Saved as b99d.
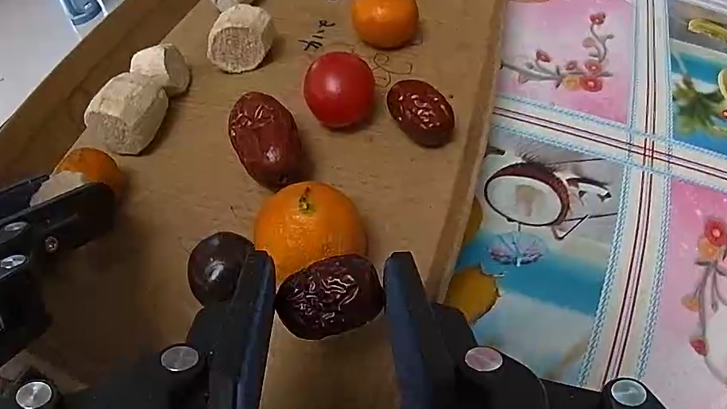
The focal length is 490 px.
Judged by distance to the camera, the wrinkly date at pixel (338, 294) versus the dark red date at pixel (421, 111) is closer.
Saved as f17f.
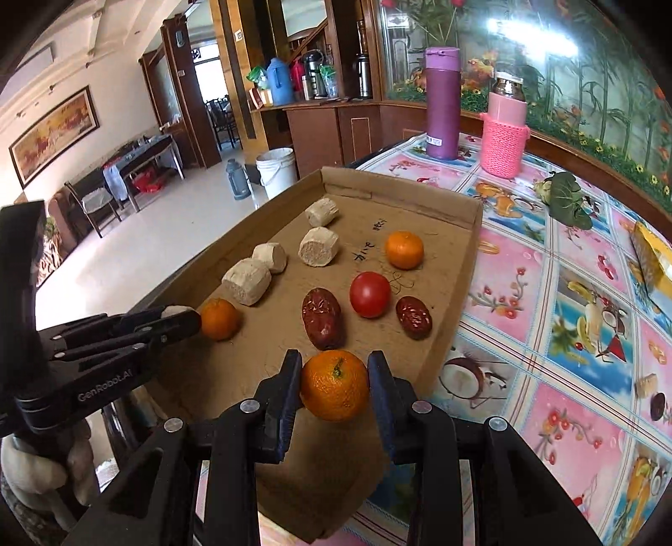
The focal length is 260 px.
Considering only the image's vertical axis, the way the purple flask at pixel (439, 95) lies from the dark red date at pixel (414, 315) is up.
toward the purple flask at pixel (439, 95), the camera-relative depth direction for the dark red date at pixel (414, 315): farther
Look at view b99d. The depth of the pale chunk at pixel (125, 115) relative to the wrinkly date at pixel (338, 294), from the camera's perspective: farther.
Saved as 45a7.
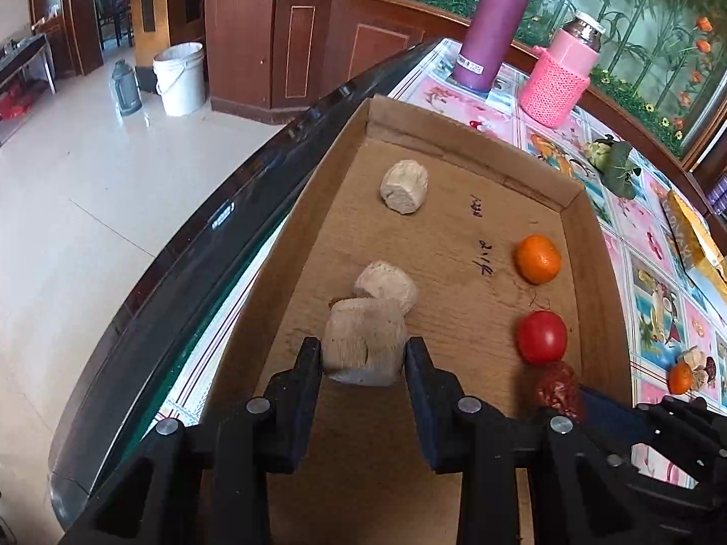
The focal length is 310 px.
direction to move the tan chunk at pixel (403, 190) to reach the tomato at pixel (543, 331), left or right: right
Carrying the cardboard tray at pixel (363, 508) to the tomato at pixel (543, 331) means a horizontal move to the right in the frame.
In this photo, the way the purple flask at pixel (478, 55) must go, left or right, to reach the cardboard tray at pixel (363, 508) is left.
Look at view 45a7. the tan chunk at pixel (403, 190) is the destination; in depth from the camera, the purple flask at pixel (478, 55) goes closer
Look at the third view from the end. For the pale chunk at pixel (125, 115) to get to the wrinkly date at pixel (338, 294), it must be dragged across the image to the right.
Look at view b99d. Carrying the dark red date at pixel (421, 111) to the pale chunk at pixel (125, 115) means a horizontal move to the left in the frame.
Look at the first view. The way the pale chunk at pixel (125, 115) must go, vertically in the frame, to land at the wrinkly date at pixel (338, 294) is down.
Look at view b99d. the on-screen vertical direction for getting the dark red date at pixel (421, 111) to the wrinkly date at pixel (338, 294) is down
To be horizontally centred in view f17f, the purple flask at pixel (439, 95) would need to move left.
